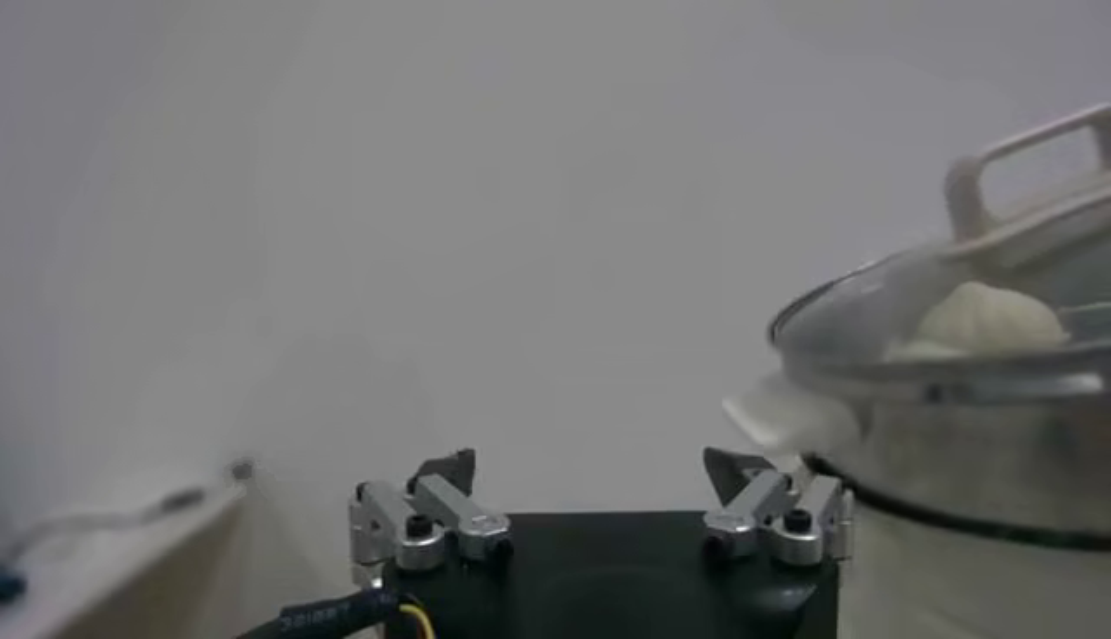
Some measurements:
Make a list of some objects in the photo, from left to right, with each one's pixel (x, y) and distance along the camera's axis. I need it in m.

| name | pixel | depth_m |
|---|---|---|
| grey cable | [75, 523] | 0.568 |
| white electric pot | [905, 579] | 0.271 |
| white steamed bun | [974, 318] | 0.333 |

